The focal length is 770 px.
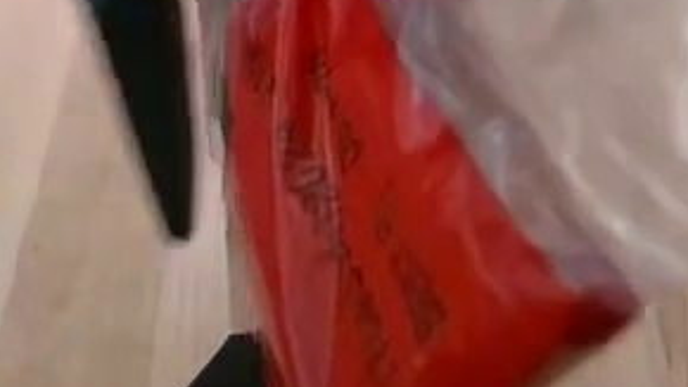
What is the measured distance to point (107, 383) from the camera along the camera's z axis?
0.673 feet

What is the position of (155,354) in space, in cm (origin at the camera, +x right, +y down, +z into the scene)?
(-5.4, 4.6, 21.1)

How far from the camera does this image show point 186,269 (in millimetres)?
227

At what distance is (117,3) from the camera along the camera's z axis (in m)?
0.108

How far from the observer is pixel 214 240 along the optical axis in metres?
0.233

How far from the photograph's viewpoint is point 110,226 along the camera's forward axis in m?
0.234

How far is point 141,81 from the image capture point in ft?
0.381

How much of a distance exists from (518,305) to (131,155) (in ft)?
0.705

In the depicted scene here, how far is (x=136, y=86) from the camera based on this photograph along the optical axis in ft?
0.383

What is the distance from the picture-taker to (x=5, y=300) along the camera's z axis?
218mm

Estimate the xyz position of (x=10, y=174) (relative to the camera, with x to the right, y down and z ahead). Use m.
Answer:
(-0.112, -0.007, 0.245)

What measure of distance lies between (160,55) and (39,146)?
0.156m

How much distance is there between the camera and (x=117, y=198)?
0.240 metres

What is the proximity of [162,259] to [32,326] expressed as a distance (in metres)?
0.044

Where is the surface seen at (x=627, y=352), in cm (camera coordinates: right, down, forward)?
(7.4, 4.3, 21.7)
